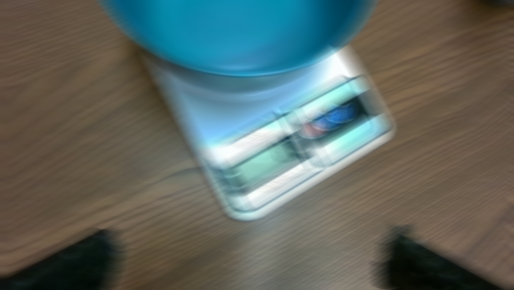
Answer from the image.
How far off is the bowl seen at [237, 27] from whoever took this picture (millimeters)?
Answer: 226 millimetres
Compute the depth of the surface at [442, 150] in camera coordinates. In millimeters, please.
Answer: 264 millimetres
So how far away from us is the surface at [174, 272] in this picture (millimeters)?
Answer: 214 millimetres
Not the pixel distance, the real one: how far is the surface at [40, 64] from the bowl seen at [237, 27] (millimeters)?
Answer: 173 millimetres
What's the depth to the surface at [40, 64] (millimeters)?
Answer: 240 millimetres
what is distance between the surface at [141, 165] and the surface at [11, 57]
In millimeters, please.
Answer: 148 millimetres
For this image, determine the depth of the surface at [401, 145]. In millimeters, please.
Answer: 261 millimetres
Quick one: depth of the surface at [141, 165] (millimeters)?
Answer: 230 millimetres
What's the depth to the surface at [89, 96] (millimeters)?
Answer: 238 millimetres
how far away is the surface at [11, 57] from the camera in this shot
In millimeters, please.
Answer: 238 millimetres
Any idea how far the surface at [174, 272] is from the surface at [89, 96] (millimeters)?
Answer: 161 millimetres
